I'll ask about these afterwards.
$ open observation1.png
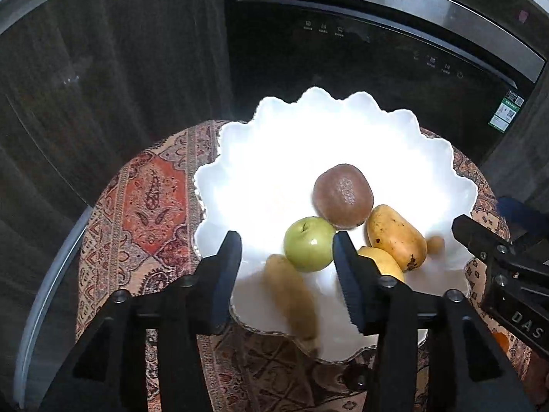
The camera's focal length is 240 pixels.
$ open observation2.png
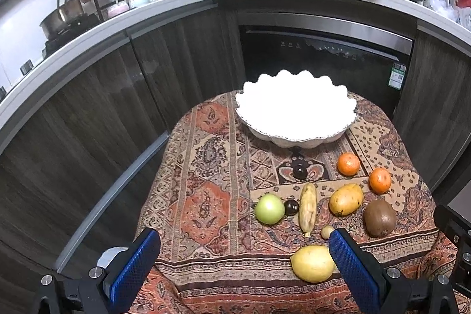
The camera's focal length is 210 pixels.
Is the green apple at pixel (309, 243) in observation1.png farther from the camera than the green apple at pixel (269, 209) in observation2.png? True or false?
false
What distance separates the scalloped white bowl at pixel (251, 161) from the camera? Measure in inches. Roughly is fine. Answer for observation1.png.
10
